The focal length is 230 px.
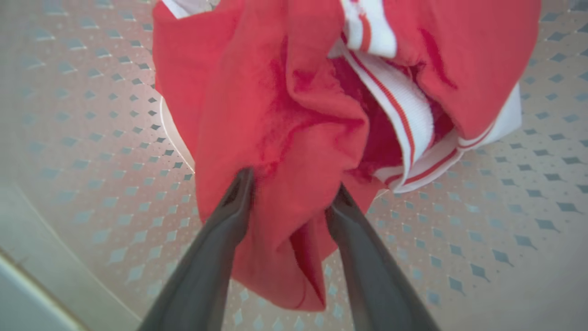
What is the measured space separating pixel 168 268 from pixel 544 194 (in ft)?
0.663

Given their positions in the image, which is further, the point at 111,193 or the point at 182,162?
the point at 182,162

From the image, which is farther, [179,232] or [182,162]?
[182,162]

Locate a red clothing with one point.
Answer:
(284,114)

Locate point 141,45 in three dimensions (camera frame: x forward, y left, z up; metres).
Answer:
(0.129, 0.089, 0.066)

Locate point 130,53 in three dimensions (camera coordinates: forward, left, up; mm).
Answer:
(126, 93, 60)

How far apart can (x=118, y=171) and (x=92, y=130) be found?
2.6 cm

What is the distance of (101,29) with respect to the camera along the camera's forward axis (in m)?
0.105

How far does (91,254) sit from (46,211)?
1.02 inches

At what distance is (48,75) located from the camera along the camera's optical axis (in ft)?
0.305

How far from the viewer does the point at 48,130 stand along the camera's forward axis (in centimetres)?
9.6

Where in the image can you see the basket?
[482,221]

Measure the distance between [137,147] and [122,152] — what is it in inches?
0.43

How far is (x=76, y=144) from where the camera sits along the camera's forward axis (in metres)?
0.107

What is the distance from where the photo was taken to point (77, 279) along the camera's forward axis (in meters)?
0.087

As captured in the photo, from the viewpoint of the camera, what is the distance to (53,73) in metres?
0.094

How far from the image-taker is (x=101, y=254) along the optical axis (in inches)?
3.97

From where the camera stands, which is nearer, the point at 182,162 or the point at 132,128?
the point at 132,128

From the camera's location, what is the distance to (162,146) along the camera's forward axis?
159 mm
